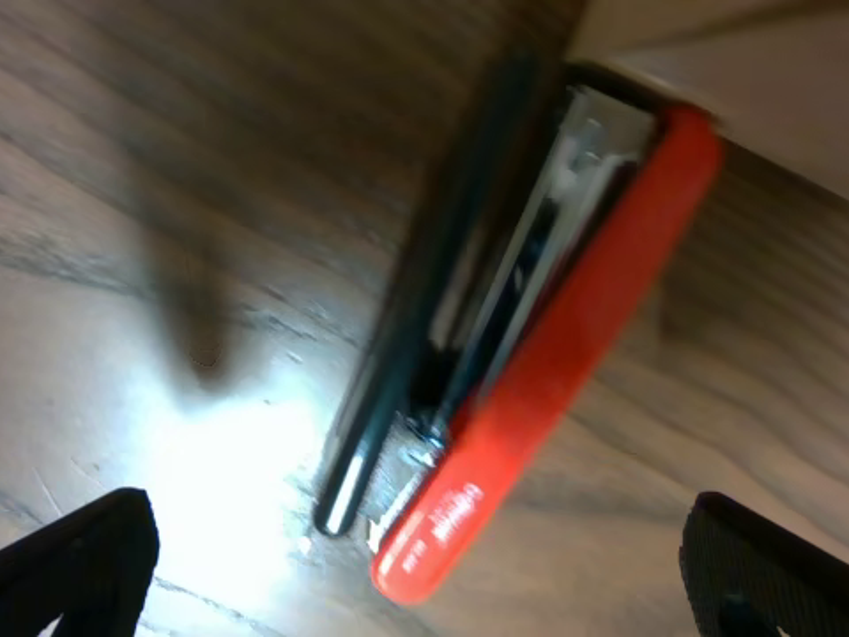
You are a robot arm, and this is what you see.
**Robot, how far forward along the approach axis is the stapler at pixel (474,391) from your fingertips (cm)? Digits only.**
1.4

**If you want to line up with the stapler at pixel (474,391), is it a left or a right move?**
right

